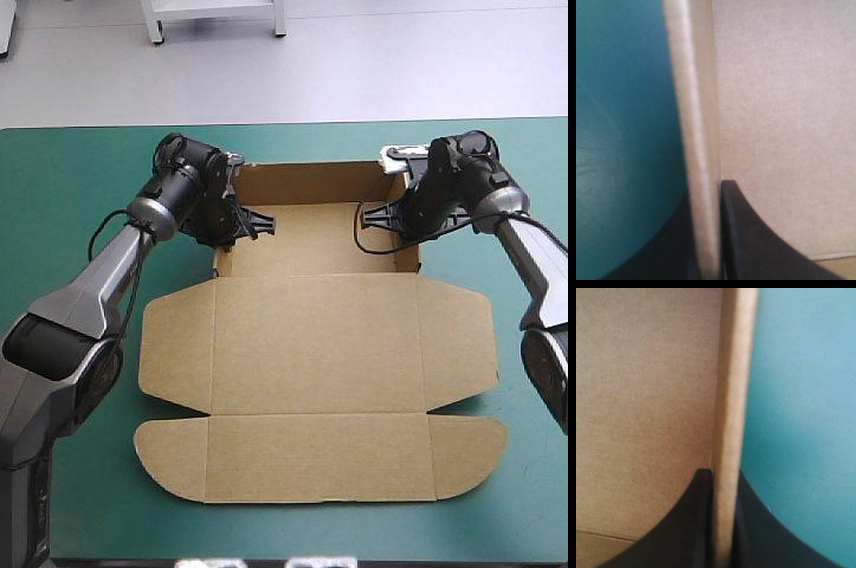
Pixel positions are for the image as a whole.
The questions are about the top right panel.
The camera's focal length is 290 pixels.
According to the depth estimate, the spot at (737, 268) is 0.064 meters from the camera.
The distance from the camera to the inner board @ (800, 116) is 0.175 meters.
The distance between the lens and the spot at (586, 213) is 0.183 meters.
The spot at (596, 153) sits 0.176 meters from the camera.
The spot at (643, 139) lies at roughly 0.175 meters from the camera.
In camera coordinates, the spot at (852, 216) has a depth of 0.187 meters.
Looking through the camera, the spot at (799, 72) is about 0.170 meters away.
